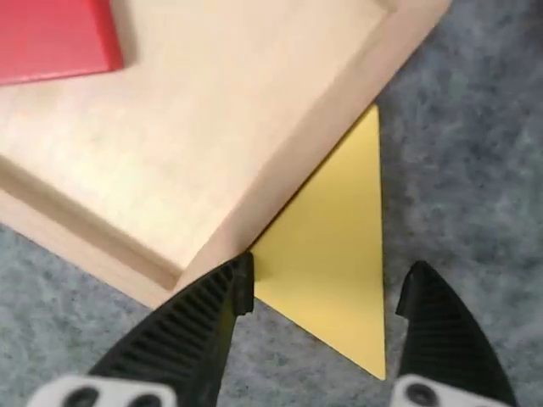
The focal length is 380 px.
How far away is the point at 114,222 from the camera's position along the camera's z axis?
0.12 metres

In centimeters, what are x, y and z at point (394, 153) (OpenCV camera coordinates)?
(3.4, -1.5, 11.5)

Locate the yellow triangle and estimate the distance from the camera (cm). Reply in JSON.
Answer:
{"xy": [339, 246], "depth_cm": 11.9}

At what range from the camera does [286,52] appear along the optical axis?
0.10m

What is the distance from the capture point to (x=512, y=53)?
0.11 metres

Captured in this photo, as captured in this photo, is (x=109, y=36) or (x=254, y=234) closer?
(x=109, y=36)

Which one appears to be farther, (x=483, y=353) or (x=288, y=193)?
(x=288, y=193)

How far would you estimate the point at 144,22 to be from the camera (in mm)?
101

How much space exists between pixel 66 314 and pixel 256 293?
69mm

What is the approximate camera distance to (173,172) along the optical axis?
0.377 ft

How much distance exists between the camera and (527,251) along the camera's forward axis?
5.04 inches

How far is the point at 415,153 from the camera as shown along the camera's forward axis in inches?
4.55

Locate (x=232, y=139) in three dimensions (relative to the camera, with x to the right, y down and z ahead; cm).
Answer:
(-1.4, -1.9, 11.2)

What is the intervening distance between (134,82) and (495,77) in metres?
0.10

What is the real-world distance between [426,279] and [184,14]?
97 mm

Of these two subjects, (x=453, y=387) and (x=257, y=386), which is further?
(x=257, y=386)

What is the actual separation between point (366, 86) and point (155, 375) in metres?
0.08

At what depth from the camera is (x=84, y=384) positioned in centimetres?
7.1
